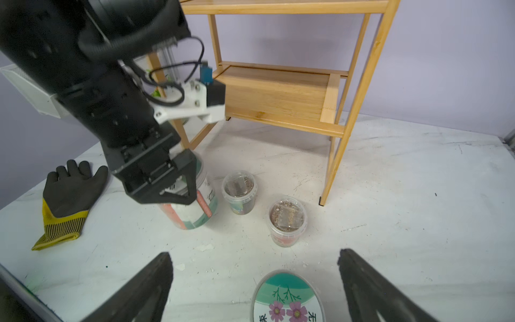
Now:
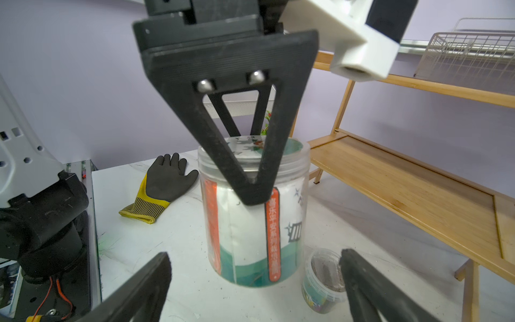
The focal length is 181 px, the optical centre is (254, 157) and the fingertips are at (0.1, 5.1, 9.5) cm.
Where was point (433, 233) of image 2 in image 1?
[282, 125]
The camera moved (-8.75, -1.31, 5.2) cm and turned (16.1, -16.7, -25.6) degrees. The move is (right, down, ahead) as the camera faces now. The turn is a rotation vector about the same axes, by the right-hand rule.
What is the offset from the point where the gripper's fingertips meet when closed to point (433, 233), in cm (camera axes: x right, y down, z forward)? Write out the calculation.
Same point in image 1: (282, 125)
Lens distortion: small
With the camera's turn undone = (282, 125) rotated by (-16.1, 16.7, 25.6) degrees = (340, 204)
Shift in x = 340 − 433 = -93 px
Pixels from centre = 340 − 254 = 86 px
Depth = (focal length × move right − pixels from centre × move ahead) / shift = (181 × (-8.75) − 86 × 5.2) / (-93) = (-1583.75 − 447.2) / (-93) = -2030.95 / (-93) = 21.8 cm
Right of the camera ≈ 21.6 cm
Down from the camera ≈ 8.7 cm
Offset = (right, down, depth) − fingertips = (21.6, 8.7, 21.8) − (0.1, 5.1, 9.5) = (21.5, 3.6, 12.3) cm
Is that point where the fingertips would close? no
